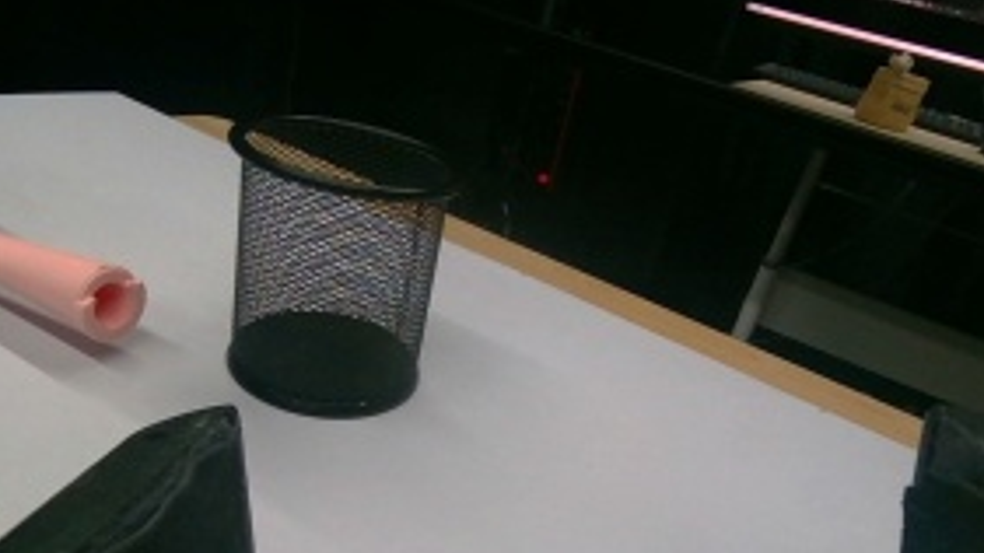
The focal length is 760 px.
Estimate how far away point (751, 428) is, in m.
0.387
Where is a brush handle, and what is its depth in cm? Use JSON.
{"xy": [85, 292], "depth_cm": 28.9}
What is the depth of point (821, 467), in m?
0.371
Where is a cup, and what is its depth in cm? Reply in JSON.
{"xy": [348, 187], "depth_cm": 25.9}
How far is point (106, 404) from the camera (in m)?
0.283
